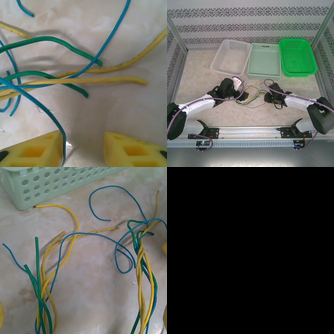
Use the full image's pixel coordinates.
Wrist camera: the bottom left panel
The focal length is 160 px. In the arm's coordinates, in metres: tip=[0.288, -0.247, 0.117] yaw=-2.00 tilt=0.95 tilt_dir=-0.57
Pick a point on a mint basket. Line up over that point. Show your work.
Mint basket: pixel (56, 180)
Where the gripper would land: (65, 321)
Error right in the image ≈ -0.027 m
Error up in the image ≈ 0.167 m
Image right, in the arm's axes = (cos(yaw), sin(yaw)) = (cos(-2.00), sin(-2.00)) = (-0.416, -0.909)
Image up, in the arm's axes = (-sin(yaw), cos(yaw)) = (0.909, -0.416)
Move = error right × image right + error up × image up = -0.027 × (-0.416, -0.909) + 0.167 × (0.909, -0.416) = (0.163, -0.045) m
Target = tip + move = (0.288, -0.247) + (0.163, -0.045) = (0.451, -0.292) m
Distance to move = √(0.163² + (-0.045)²) = 0.169 m
Already lined up (within 0.02 m)? 0.169 ≥ 0.02, so no
